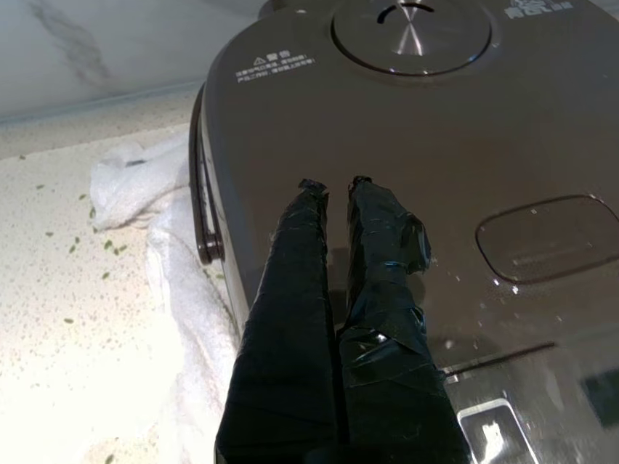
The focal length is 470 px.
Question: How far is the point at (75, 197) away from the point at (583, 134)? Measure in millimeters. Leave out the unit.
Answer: 467

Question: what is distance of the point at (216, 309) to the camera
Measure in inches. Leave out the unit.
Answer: 16.0

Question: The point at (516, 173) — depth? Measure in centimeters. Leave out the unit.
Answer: 22.6

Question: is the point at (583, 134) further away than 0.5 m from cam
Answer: No.

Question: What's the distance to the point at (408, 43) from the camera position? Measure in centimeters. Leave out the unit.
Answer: 26.7

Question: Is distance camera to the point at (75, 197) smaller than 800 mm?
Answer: Yes.

